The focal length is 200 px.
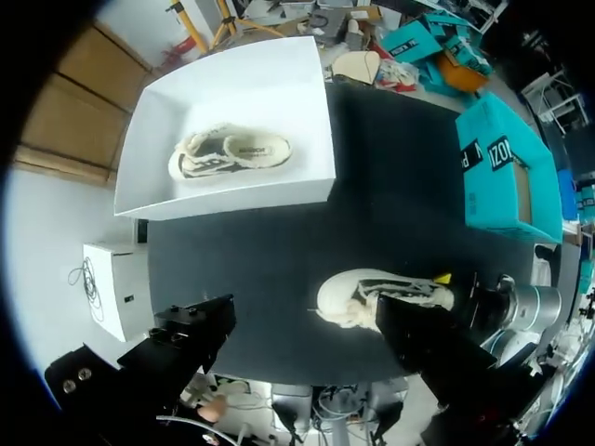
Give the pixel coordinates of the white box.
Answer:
(233, 199)

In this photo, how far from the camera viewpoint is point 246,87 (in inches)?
13.94

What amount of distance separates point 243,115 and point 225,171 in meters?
0.152

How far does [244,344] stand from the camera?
0.345 metres

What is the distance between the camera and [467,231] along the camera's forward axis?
33.5cm

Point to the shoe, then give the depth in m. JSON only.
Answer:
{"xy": [372, 291], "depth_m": 0.276}

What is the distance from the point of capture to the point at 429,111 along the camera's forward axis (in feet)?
1.151

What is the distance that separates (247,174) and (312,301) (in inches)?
10.56

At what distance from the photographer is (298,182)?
0.701ft

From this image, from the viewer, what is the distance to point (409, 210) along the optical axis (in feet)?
1.128

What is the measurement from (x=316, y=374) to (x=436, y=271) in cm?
33.3

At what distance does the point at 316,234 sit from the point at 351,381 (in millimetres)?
339

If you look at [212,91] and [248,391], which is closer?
[212,91]

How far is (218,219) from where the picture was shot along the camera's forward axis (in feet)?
1.163

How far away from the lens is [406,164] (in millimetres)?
348

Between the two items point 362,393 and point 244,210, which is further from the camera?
point 362,393

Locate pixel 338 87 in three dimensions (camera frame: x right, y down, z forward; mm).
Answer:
(78, -323, 359)

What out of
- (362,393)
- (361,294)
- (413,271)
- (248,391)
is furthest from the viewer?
(248,391)

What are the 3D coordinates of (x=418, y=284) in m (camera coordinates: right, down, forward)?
(0.198, 0.097, 0.291)
